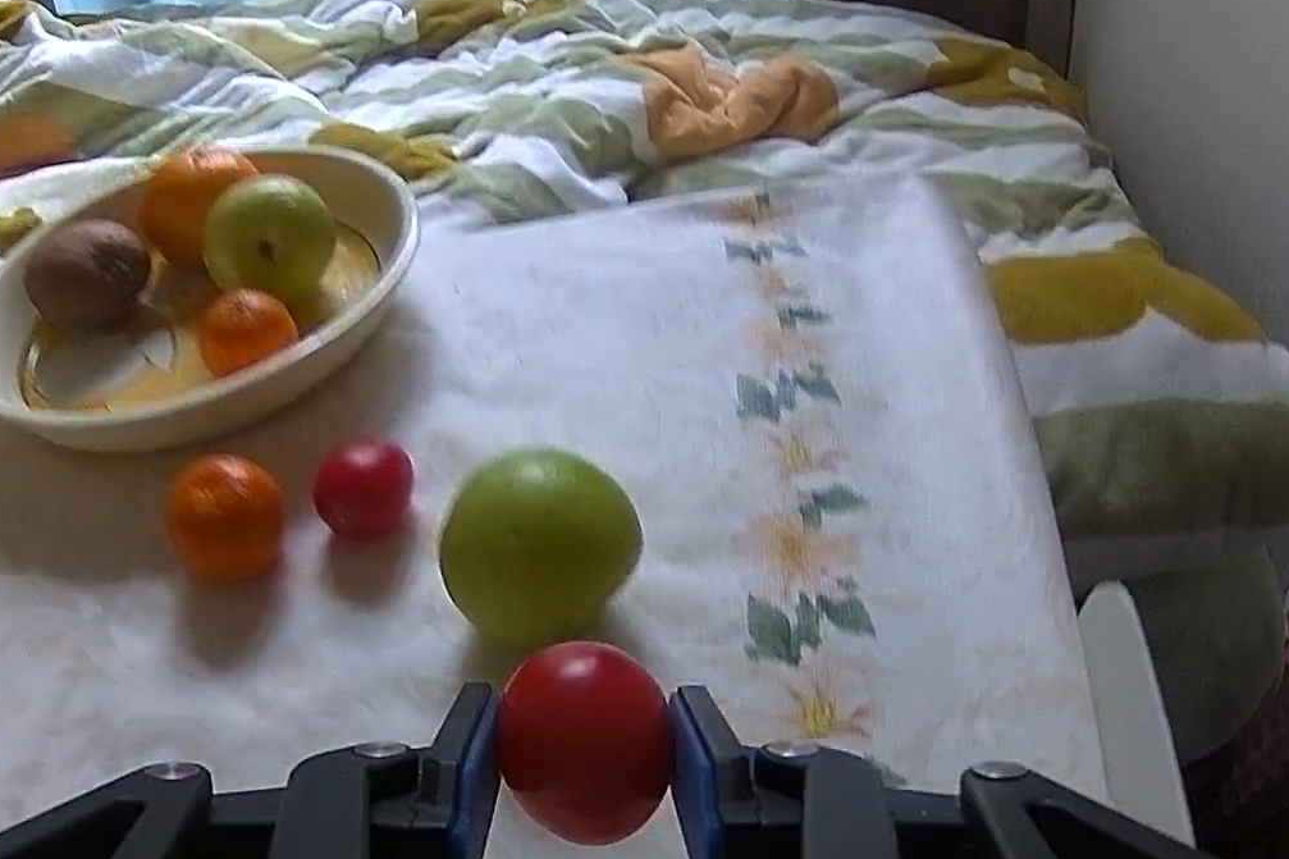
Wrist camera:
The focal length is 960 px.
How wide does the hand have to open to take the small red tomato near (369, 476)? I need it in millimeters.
30 millimeters
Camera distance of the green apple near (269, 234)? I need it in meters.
0.338 meters
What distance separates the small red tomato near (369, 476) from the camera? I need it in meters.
0.279 meters
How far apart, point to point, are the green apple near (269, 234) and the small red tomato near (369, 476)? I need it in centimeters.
12.1 centimeters
